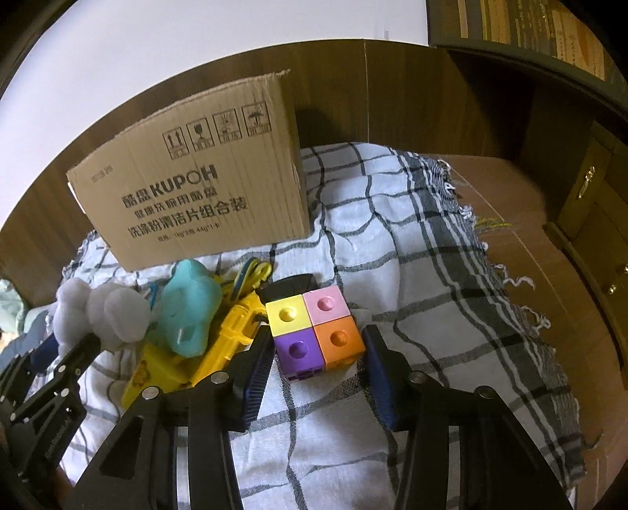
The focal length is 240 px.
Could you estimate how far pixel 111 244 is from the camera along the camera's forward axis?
196 mm

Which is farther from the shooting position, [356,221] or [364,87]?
[364,87]

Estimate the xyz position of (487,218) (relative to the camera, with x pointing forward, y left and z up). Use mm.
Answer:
(249, -218, 65)

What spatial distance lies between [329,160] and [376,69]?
169 millimetres

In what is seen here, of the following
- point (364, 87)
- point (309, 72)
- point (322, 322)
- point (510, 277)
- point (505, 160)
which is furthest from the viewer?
point (505, 160)

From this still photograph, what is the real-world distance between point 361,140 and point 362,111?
53 mm

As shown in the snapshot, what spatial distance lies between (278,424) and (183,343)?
0.264ft

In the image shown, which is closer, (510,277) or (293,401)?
(293,401)

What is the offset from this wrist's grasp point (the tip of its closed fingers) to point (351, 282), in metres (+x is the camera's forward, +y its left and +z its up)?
(0.057, -0.025, 0.026)

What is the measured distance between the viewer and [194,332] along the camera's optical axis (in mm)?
145

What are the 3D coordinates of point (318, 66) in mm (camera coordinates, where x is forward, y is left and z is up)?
(253, -3, 289)

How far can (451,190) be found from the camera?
28.7cm

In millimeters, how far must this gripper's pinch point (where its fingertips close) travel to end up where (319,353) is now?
28

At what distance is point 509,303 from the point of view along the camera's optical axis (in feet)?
0.506

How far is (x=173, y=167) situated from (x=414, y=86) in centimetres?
36.6

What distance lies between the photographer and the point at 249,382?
73 millimetres

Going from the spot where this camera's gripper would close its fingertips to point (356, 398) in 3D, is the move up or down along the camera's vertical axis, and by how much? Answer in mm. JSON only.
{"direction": "down", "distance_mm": 41}

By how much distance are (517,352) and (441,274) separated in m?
0.095

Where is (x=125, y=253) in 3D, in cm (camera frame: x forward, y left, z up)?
(20.8, 21.4, 1.8)

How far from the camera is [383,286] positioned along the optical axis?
17.4 centimetres

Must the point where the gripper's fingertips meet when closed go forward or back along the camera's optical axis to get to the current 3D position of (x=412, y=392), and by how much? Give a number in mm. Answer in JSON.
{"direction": "back", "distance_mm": 63}

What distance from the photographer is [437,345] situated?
14.9cm

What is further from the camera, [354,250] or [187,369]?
[354,250]

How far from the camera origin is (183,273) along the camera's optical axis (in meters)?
0.169

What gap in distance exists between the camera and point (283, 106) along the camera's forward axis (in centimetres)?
13.6

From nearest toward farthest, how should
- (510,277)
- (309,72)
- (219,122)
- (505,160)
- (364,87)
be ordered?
(219,122)
(510,277)
(309,72)
(364,87)
(505,160)

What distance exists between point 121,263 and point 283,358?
0.827 ft
